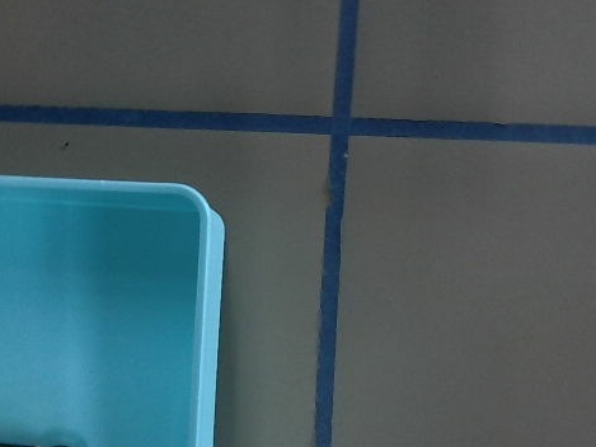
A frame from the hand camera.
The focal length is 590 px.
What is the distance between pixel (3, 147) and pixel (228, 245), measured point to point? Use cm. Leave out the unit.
14.7

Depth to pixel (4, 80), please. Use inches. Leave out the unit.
13.7

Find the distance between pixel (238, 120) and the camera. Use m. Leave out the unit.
0.342

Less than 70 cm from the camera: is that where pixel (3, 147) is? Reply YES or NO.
YES

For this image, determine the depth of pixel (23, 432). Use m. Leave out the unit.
0.342

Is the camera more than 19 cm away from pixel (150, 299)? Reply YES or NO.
YES

